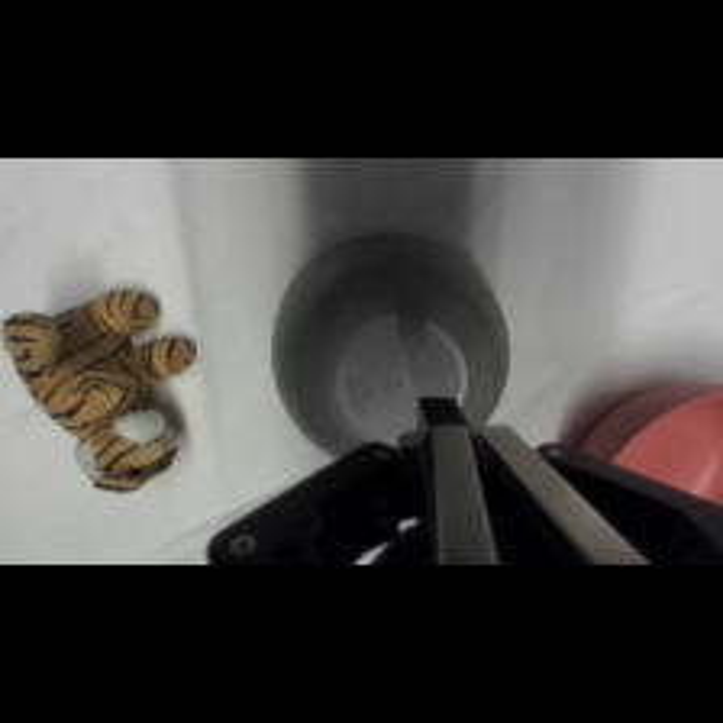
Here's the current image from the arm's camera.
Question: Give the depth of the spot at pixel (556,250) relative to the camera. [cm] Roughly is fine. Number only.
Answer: 28

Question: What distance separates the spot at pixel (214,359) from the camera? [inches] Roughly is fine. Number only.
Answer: 12

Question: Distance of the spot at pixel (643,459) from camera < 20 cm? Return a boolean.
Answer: false

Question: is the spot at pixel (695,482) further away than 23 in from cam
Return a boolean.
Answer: false

